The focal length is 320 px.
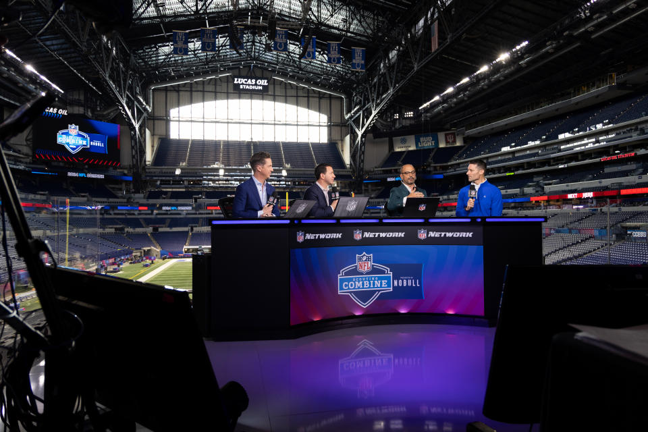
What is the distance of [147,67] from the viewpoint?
75.7 feet

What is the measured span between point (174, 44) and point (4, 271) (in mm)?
12795

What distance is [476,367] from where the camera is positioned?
9.72 ft

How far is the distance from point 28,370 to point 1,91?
24183mm

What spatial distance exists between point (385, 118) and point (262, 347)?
2805 cm

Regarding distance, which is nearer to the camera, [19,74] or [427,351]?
[427,351]

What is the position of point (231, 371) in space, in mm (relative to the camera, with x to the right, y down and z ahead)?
(-820, 1385, 2871)

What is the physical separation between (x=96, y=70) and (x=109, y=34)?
17.9m

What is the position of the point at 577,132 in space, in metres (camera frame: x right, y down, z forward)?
(15.82, -5.20, 20.14)

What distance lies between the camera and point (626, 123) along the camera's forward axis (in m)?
17.3

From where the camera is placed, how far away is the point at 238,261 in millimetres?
3656

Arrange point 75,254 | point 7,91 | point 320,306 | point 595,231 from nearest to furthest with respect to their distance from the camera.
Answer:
point 320,306 < point 75,254 < point 595,231 < point 7,91

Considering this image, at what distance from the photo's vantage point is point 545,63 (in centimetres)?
1680

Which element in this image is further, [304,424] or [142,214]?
[142,214]

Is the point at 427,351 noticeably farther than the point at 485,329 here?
No

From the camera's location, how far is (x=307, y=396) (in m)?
2.45

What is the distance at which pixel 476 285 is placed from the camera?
13.8ft

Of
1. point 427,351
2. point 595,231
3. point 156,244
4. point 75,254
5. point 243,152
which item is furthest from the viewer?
point 243,152

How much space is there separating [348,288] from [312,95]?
29227 millimetres

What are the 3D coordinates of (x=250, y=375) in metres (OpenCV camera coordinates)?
(-0.64, 1.38, 2.80)

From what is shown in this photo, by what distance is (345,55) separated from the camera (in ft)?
73.9

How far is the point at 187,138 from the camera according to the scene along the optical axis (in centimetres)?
2986

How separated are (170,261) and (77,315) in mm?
19591
